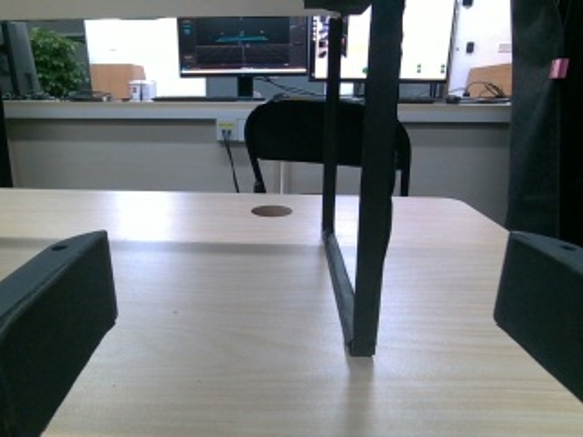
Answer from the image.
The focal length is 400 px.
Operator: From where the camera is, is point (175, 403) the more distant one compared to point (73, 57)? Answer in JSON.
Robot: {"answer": false}
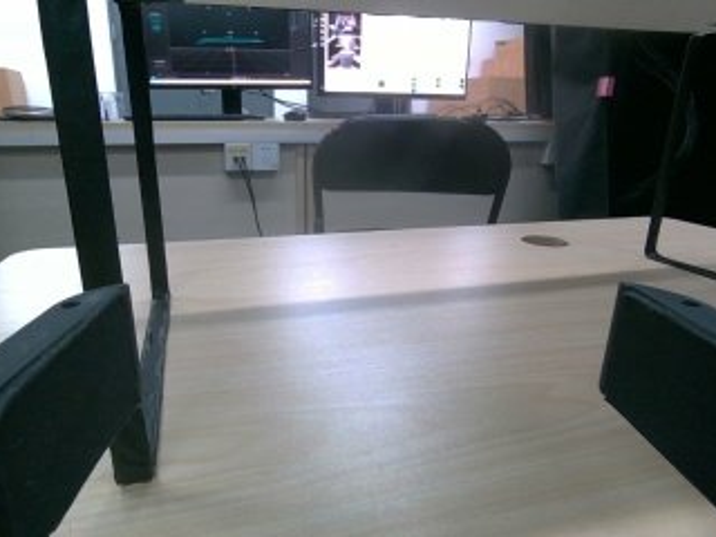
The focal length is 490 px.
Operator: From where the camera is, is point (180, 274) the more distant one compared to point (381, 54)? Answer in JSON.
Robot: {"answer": false}
